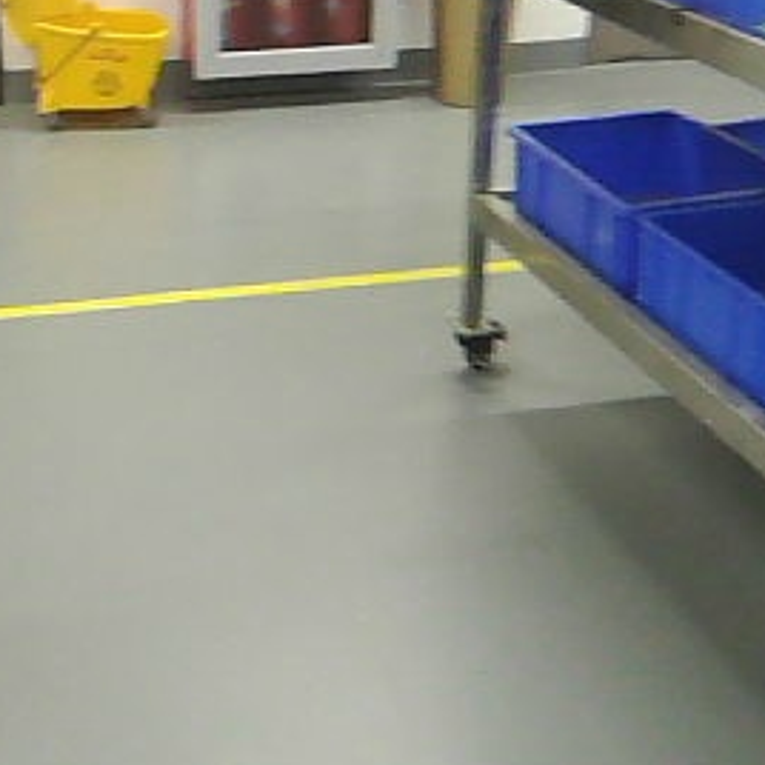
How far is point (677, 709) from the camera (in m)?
2.011
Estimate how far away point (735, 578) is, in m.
2.250
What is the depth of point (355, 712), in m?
1.960
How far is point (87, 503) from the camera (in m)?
2.423
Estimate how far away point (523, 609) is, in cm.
213.9
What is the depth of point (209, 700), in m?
1.961
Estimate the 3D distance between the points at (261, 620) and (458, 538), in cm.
39.6
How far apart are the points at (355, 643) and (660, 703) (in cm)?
45.1
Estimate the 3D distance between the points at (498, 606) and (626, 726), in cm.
29.3
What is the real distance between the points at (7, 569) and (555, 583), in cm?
86.6
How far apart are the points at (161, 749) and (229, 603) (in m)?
0.335
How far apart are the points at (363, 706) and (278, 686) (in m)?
0.125
